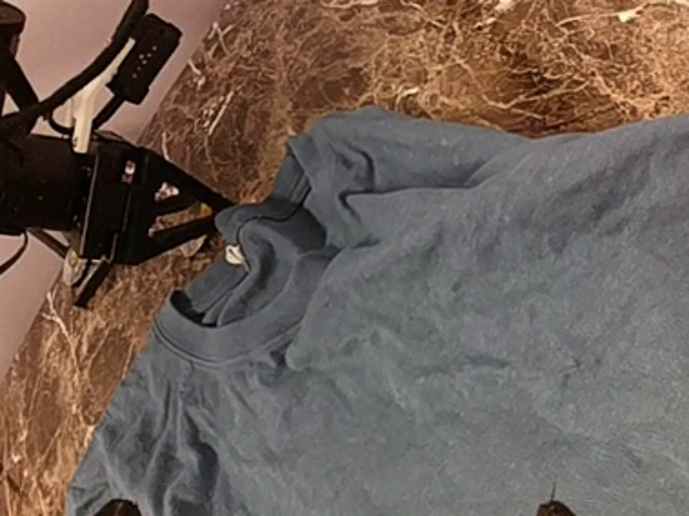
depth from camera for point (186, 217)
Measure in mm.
423
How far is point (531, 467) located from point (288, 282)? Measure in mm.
156
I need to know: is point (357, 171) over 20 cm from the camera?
Yes.
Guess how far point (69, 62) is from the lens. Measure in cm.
54.9
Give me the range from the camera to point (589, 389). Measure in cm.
19.0
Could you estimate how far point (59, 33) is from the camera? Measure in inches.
20.8
